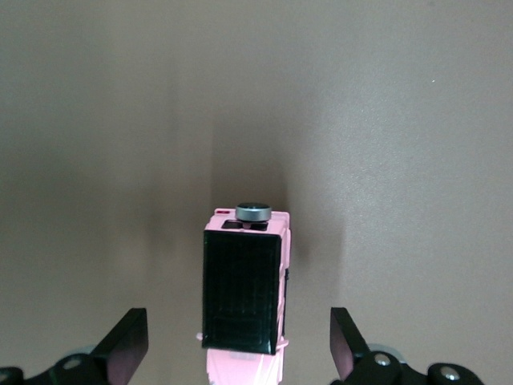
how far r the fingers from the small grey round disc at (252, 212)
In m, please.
0.054 meters
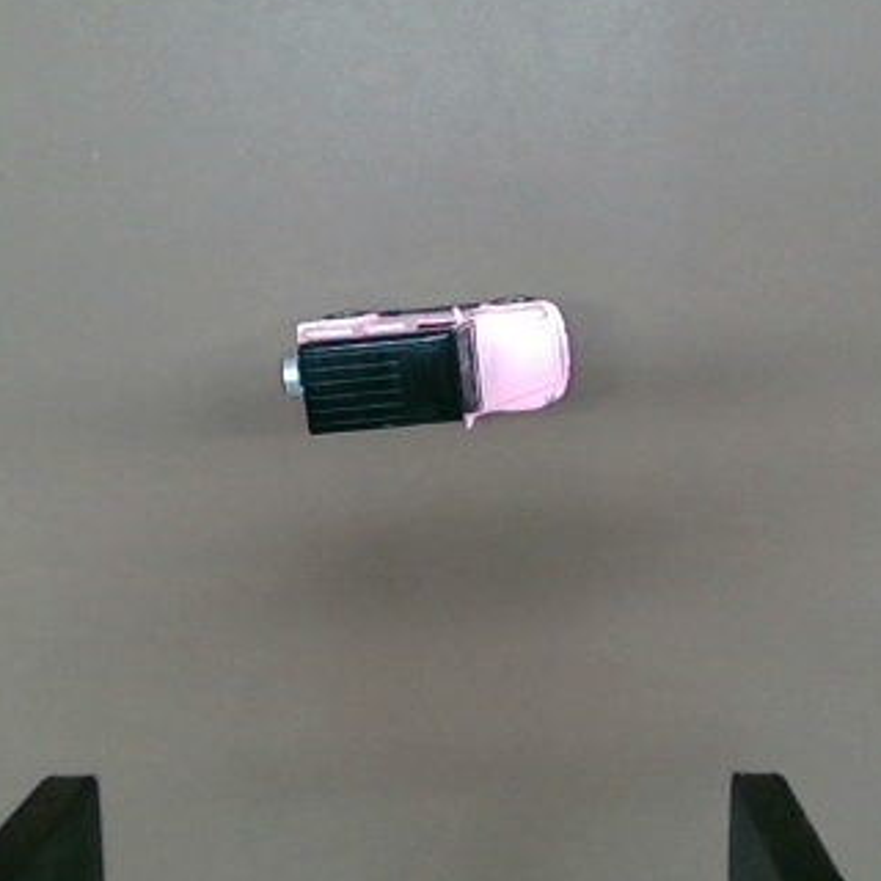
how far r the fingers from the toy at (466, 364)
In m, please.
0.322 meters
